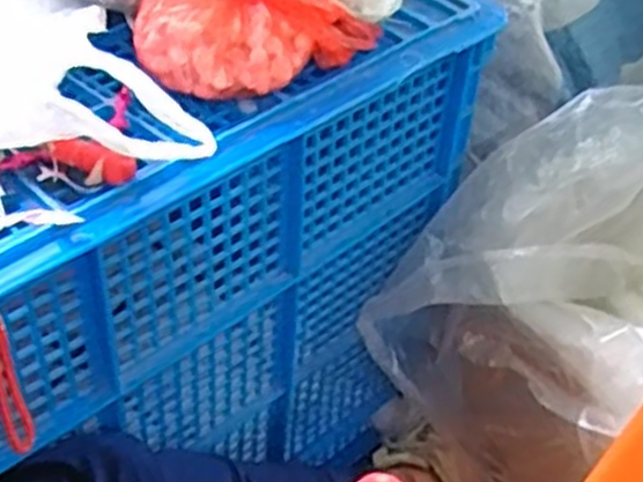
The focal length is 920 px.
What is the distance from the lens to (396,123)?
73.3 centimetres

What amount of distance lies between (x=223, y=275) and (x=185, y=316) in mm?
41

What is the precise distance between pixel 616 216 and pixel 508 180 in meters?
0.112

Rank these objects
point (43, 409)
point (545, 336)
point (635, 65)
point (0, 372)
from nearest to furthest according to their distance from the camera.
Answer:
point (0, 372) → point (43, 409) → point (545, 336) → point (635, 65)

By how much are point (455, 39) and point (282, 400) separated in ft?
1.134

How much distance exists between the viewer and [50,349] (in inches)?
22.61

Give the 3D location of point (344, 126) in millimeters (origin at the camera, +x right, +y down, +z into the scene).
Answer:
(16, -85, 685)

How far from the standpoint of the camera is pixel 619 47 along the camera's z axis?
0.891m

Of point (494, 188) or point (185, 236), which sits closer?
point (185, 236)

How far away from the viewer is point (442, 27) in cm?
71.9

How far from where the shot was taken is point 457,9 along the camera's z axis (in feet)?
2.435

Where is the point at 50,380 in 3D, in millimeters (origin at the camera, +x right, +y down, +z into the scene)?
(-176, 91, 589)

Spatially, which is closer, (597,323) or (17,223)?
(17,223)

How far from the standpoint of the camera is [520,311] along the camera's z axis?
74.7cm

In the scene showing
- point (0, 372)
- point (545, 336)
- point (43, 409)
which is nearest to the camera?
point (0, 372)

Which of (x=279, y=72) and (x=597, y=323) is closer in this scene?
(x=279, y=72)

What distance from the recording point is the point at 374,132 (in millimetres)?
716

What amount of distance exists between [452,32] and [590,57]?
0.182m

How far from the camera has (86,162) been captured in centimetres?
56.9

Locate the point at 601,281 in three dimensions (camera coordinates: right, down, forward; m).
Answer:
(0.253, 0.037, 0.857)

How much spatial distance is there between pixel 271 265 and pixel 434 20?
233 mm

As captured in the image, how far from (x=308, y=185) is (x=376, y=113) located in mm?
78

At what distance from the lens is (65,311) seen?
22.23 inches
